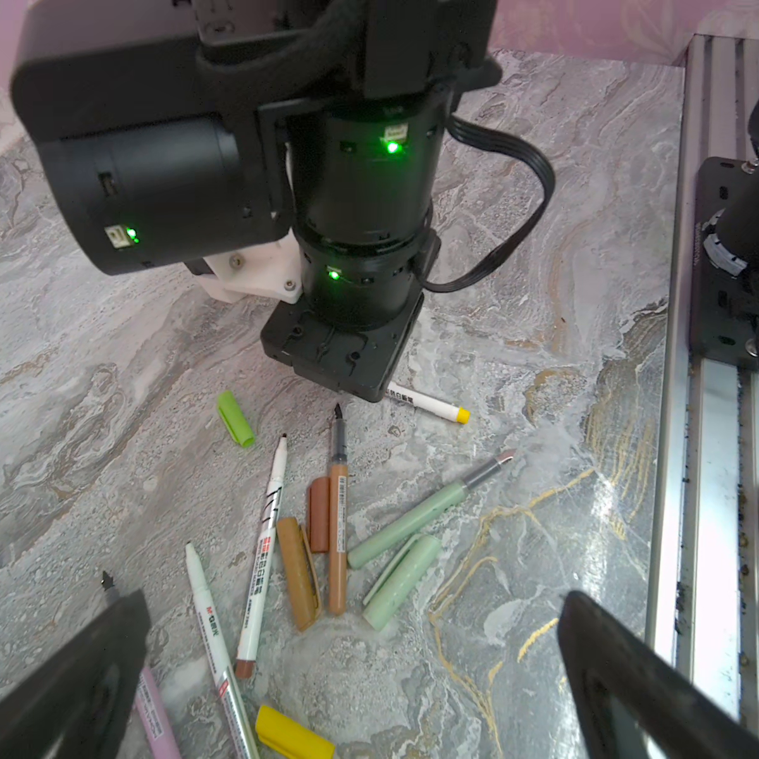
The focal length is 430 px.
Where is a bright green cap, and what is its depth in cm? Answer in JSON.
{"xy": [228, 407], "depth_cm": 30.5}
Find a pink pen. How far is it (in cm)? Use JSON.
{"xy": [148, 704], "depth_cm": 22.7}
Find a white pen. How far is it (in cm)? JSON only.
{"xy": [265, 541], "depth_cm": 25.9}
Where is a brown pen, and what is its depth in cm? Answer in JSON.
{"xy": [338, 551], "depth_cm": 25.3}
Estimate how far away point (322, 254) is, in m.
0.174
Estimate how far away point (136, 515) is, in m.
0.285
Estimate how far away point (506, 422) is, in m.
0.291
